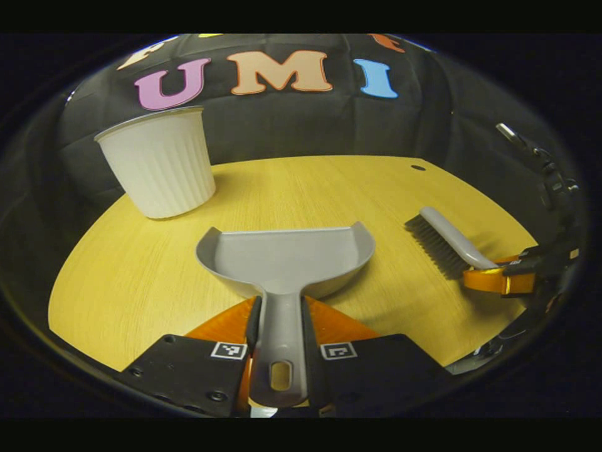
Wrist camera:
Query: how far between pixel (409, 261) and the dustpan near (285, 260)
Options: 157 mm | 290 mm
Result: 157 mm
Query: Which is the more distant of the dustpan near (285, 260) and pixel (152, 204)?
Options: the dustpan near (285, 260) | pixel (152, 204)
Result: pixel (152, 204)
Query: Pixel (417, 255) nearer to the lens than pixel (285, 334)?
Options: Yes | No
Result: No
